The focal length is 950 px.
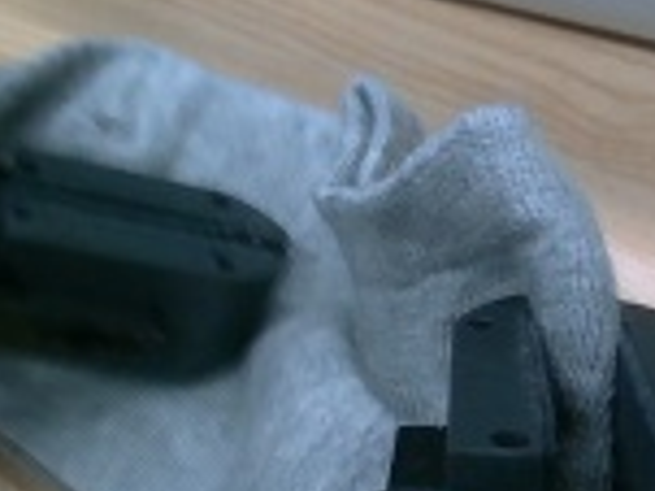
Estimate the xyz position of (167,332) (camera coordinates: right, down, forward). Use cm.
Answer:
(-2.1, 1.2, 13.1)

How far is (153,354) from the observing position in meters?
0.134

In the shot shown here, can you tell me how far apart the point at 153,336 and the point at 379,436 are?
38 millimetres

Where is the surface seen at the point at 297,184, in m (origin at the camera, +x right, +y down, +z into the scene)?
(-0.005, -0.010, 0.172)

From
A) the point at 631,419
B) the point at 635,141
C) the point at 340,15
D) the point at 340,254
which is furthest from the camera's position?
the point at 340,15

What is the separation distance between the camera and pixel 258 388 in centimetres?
12.9

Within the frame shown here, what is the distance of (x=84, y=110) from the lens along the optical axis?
0.189 m

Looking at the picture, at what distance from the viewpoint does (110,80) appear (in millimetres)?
192

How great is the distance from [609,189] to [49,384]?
99 mm

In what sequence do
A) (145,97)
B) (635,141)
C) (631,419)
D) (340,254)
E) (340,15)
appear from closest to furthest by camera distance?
(631,419), (340,254), (635,141), (145,97), (340,15)

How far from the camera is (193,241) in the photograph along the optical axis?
0.428 feet

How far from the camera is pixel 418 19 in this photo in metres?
0.211

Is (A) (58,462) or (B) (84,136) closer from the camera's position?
(A) (58,462)

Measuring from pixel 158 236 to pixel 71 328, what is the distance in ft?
0.051

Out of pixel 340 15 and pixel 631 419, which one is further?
pixel 340 15

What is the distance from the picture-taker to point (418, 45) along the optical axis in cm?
20.5

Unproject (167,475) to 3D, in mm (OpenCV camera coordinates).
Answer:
(-22, 33, 137)

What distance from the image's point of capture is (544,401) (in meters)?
0.079

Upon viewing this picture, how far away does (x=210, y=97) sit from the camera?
189 millimetres

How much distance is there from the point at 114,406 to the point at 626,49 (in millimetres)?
117

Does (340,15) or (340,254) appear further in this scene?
(340,15)
